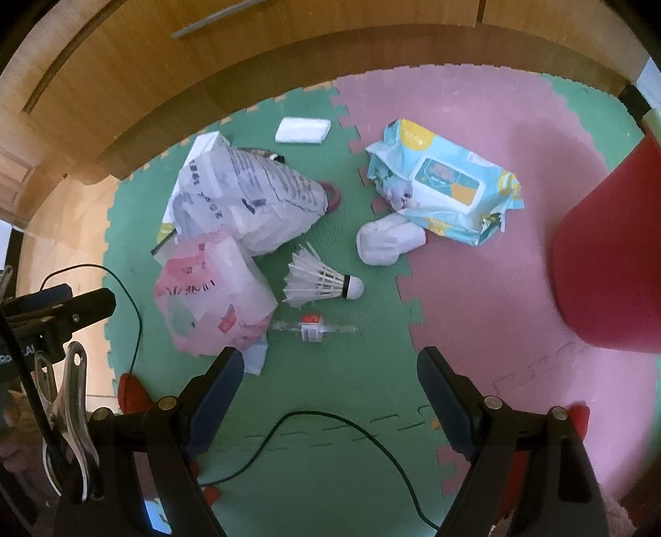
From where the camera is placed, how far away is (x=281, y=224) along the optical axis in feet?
0.966

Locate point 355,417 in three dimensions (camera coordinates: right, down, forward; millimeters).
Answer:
(31, 181, 280)

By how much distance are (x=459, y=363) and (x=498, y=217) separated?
17.4 cm

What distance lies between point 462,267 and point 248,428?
0.357 m

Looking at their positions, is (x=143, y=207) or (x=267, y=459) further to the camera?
(x=143, y=207)

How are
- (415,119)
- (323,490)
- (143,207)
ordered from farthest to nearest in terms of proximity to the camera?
(143,207), (415,119), (323,490)

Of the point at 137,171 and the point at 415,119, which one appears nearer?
the point at 415,119

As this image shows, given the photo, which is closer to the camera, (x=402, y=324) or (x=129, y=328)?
(x=402, y=324)

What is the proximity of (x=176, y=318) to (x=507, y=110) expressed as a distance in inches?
24.23

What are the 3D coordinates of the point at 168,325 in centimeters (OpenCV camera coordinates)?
(-20.6, 7.1, 27.8)

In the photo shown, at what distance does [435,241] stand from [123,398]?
0.557 m

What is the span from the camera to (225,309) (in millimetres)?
278

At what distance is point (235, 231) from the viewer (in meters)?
0.289

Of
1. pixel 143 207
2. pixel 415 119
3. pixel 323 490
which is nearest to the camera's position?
pixel 323 490

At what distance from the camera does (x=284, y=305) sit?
0.326m

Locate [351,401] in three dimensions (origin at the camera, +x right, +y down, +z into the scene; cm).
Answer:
(2.5, 16.0, 28.5)

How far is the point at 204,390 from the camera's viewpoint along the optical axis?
0.077 meters

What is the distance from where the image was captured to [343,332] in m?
0.305

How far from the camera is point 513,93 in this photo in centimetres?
32.7

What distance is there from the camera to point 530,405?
0.235m

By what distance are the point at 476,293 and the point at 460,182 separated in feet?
0.469

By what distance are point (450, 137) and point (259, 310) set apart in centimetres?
36.5

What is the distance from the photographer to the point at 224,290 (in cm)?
27.6
